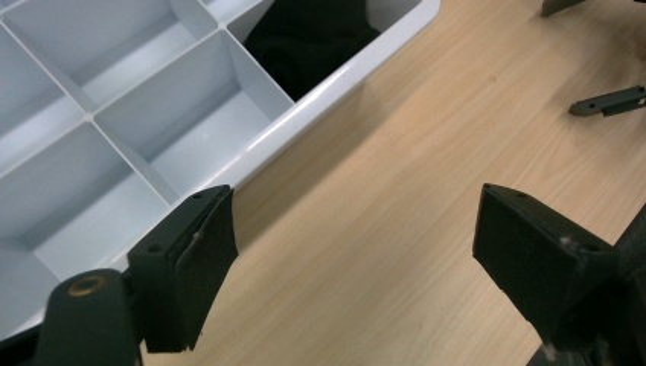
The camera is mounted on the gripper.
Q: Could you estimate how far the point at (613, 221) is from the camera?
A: It's roughly 244 mm from the lens.
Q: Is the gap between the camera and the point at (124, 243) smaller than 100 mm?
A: No
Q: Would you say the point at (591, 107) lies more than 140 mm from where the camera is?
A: Yes
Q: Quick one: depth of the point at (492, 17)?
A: 259 mm.
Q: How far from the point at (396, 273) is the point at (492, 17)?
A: About 214 mm apart.
